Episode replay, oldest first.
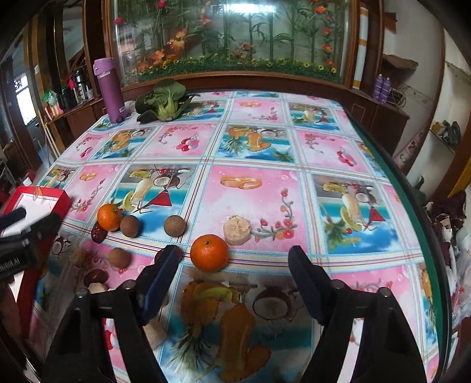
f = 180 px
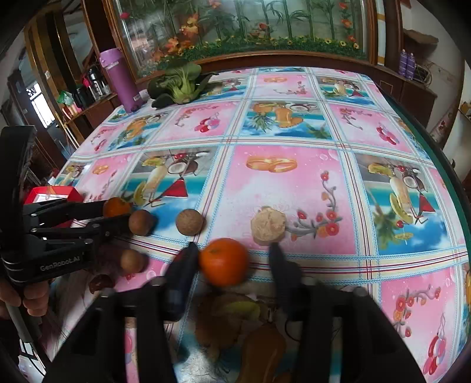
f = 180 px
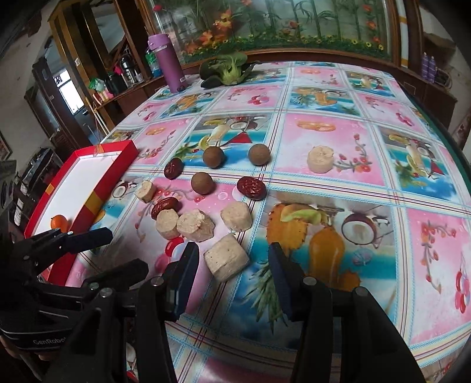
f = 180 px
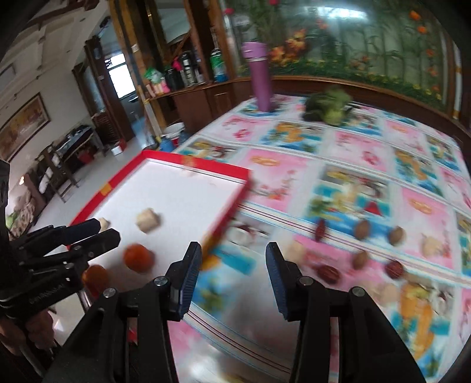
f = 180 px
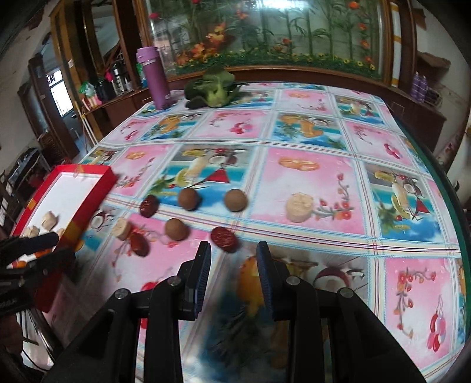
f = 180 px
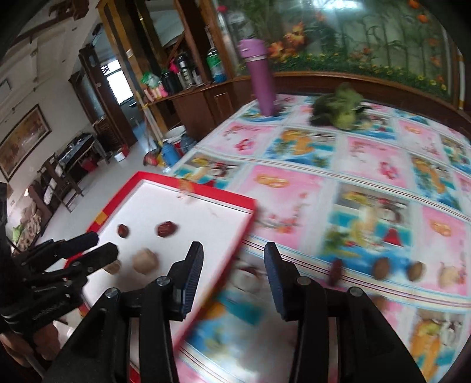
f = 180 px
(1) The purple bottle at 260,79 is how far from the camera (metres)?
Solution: Looking through the camera, the purple bottle at 260,79 is about 0.387 meters away.
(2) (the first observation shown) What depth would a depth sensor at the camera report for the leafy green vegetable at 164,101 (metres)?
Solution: The estimated depth of the leafy green vegetable at 164,101 from the camera is 0.350 meters.
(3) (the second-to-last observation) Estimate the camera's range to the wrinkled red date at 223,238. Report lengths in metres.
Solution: The wrinkled red date at 223,238 lies at roughly 0.152 meters from the camera.
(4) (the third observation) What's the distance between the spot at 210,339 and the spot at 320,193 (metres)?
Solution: The distance of the spot at 210,339 from the spot at 320,193 is about 0.149 meters.
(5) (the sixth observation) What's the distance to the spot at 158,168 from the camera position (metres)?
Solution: The spot at 158,168 lies at roughly 2.043 meters from the camera.
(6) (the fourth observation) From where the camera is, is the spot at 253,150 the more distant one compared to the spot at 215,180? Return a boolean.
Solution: true
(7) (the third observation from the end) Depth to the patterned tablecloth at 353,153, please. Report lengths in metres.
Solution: Measured from the camera, the patterned tablecloth at 353,153 is 0.281 meters away.
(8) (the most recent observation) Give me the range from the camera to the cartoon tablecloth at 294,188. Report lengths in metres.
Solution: The range from the camera to the cartoon tablecloth at 294,188 is 0.252 meters.
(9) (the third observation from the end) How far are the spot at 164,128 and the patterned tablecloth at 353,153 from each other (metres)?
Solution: As the crow flies, the spot at 164,128 to the patterned tablecloth at 353,153 is 2.141 meters.
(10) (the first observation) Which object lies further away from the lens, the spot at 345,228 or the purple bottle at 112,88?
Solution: Of the spot at 345,228 and the purple bottle at 112,88, the more distant from the viewpoint is the purple bottle at 112,88.
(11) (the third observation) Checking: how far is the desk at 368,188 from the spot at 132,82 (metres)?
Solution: Measured point to point, the desk at 368,188 and the spot at 132,82 are 2.010 meters apart.
